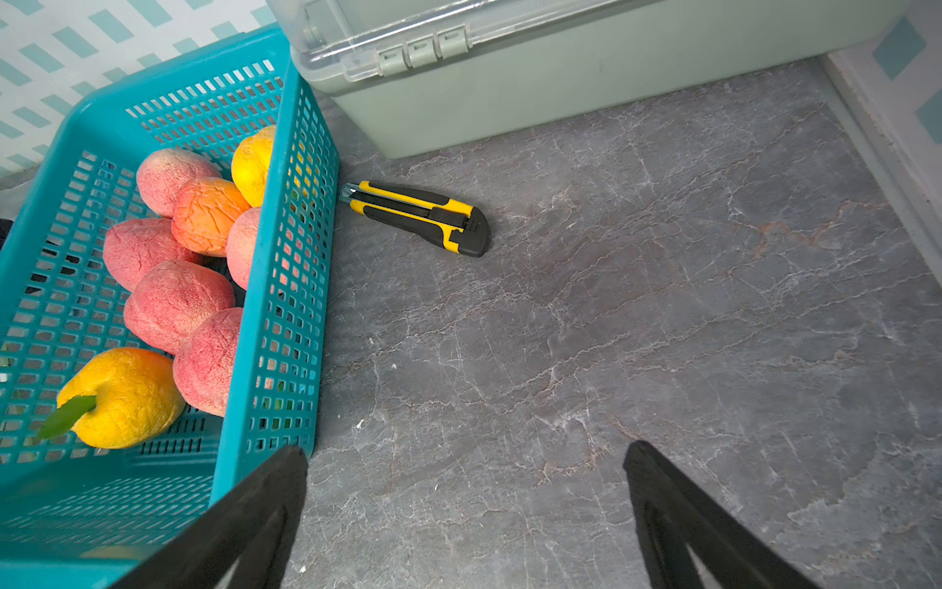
1. Give the along-axis distance from the fingertip plane to the peach at (181,293). Answer in cm. Just the number.
16.7
2. Estimate how far the peach at (181,293) sits to the left or right of the gripper tips. Answer in cm.
22.6 to the left
3. gripper to the teal basket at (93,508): go left or go right?
left
4. I need the approach-axis distance from the fingertips to the teal basket. Answer in cm. Just the number.
7.3
5. Report the teal basket's offset above or below the gripper's aim line in the gripper's frame. Answer in cm.
14.0 down
